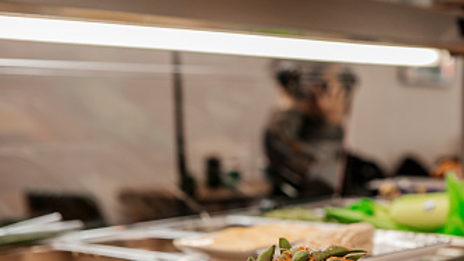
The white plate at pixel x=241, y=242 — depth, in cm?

153.2 cm

